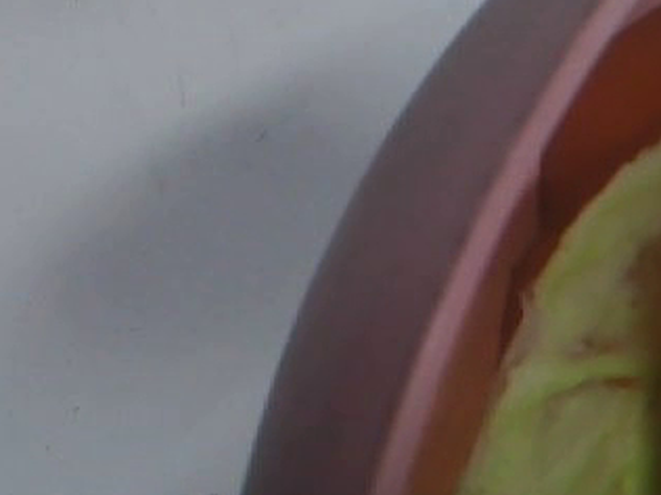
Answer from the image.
| the sandwich at 651,470 distance from lens (cm) | 12.6 |
| the point at 279,425 vs the point at 555,435 farther | point at 555,435 |
| estimated depth of the point at 574,489 (cm) | 12.5 |
